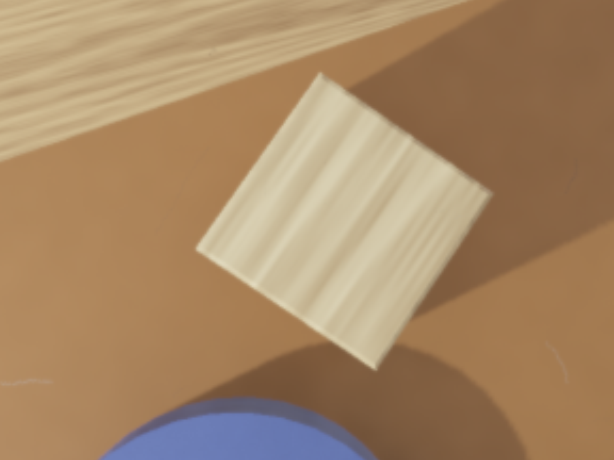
Operator: How distant is the block at (346, 222) from the point at (184, 216)? [centimetres]
Robot: 7.0
Operator: How distant is the point at (470, 339) from the point at (131, 314)? [centimetres]
Robot: 10.3
Operator: How distant is the point at (470, 209) from the point at (227, 454)? [centimetres]
Robot: 9.4
Operator: How distant is the point at (374, 158) from the point at (229, 437)? [centimetres]
Robot: 8.7
Operator: The block at (346, 222) is how far from the camera? [centimetres]
Robot: 20.6
Operator: What's the camera's distance to the point at (184, 216)? [centimetres]
Robot: 25.8
